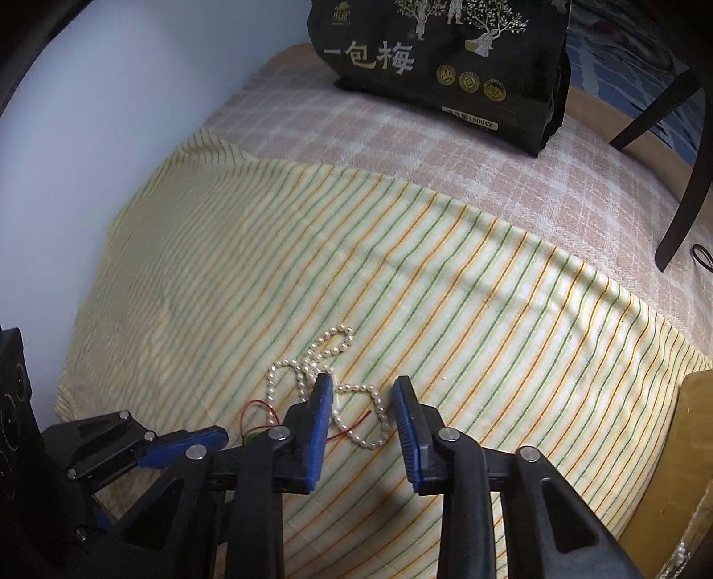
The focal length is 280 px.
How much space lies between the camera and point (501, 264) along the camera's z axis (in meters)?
0.130

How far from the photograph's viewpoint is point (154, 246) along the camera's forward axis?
21.5 cm

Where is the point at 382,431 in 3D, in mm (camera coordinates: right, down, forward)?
(11, 59, 123)

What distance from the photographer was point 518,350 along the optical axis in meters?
0.116

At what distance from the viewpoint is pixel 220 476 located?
2.40 inches

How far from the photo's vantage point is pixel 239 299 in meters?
0.166

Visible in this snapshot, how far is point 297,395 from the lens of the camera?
13.9 cm

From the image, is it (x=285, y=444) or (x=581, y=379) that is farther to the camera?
(x=581, y=379)

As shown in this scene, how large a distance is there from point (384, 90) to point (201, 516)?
0.294 meters

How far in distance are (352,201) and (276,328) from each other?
9.1cm

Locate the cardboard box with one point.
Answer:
(695, 446)

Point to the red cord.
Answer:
(360, 420)

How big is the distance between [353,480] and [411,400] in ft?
0.198

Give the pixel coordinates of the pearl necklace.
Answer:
(330,352)

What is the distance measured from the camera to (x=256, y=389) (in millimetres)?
146

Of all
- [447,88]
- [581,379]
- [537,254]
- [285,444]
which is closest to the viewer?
[285,444]

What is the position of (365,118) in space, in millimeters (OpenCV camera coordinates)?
(6, -163, 193)

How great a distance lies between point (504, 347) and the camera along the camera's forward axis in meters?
0.119

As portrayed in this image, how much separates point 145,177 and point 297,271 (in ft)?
1.112

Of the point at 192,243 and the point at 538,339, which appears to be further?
the point at 192,243
